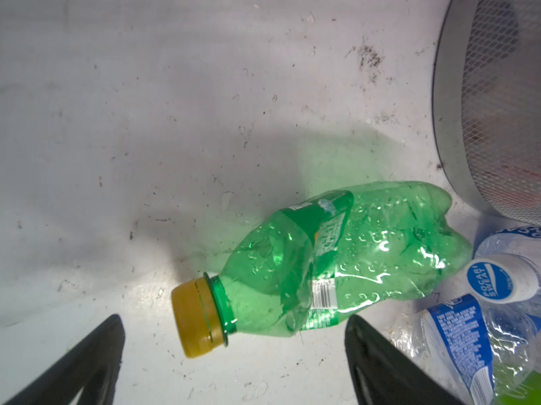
Q: Does the green bottle near (363, 245) lie closer than 4 centimetres to the tips of the claw?
A: No
